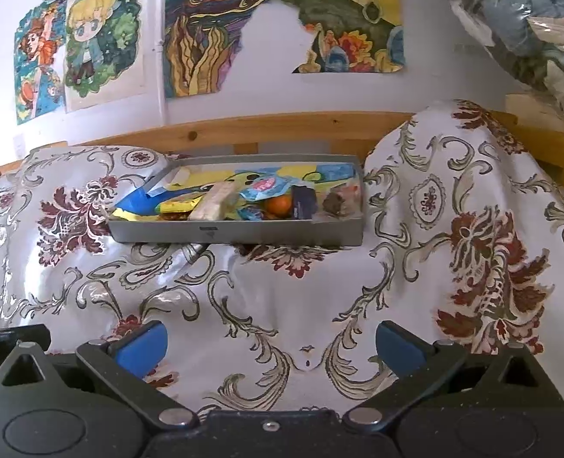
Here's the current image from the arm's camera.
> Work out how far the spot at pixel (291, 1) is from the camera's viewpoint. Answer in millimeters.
Around 564 millimeters
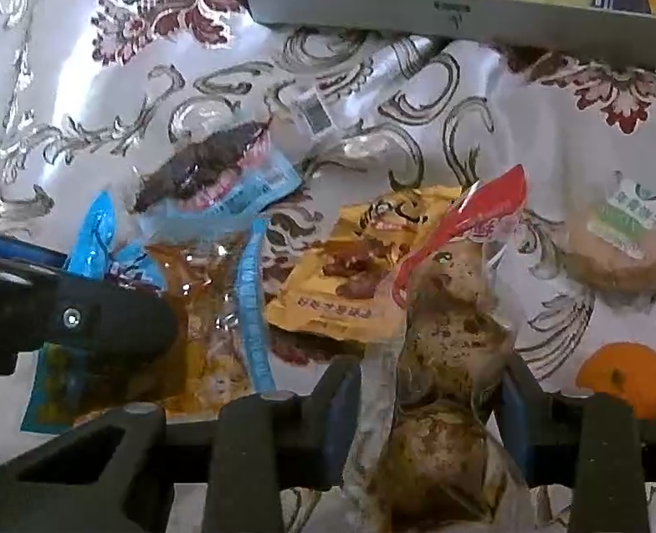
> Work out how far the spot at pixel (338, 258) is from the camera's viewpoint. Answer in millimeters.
Around 276 millimeters
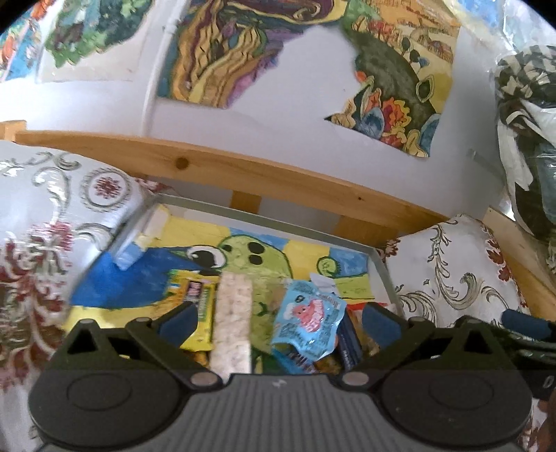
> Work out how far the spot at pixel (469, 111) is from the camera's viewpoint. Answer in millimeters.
Around 409 millimeters
